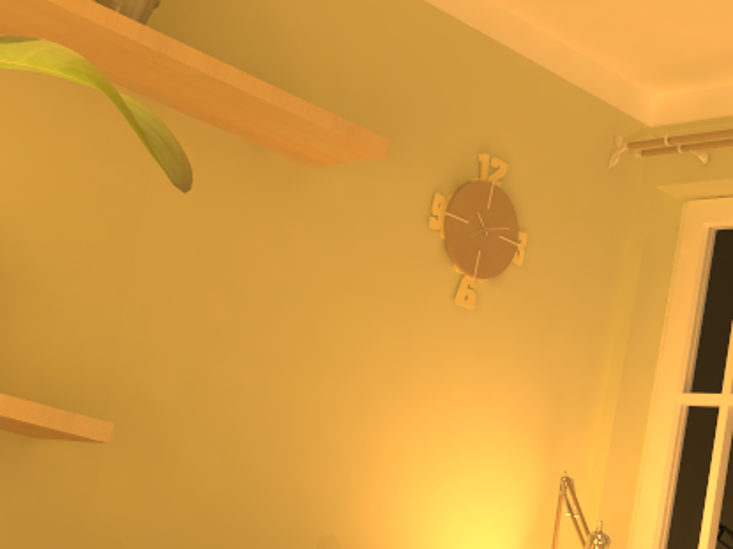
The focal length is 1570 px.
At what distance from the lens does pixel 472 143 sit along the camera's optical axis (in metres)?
4.27

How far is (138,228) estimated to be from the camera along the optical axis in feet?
11.8

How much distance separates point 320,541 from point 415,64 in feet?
4.13

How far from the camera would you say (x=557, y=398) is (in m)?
4.44

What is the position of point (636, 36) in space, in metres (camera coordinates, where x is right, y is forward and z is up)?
(0.76, 4.34, 0.67)

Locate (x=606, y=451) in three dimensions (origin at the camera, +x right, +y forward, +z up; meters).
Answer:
(0.69, 4.50, -0.51)

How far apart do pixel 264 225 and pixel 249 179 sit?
0.12m

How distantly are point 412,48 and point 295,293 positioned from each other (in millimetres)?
757

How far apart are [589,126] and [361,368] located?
1.11 meters

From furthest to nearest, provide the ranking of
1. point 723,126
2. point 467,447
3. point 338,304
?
point 723,126, point 467,447, point 338,304

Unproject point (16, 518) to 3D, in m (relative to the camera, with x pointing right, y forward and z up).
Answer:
(-0.73, 3.40, -0.51)

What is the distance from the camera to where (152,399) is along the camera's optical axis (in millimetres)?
3616

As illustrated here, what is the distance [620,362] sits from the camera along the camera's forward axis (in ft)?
14.9

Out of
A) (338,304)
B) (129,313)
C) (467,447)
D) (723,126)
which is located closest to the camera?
(129,313)

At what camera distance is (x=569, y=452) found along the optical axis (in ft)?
14.6

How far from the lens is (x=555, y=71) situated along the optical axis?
4.49m

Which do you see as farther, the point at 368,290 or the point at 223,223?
the point at 368,290

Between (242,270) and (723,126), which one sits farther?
(723,126)

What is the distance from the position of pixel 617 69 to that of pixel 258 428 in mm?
1626

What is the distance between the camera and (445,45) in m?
4.22

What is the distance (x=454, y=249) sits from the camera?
4184mm

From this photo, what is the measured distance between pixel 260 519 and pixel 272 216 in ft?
2.38
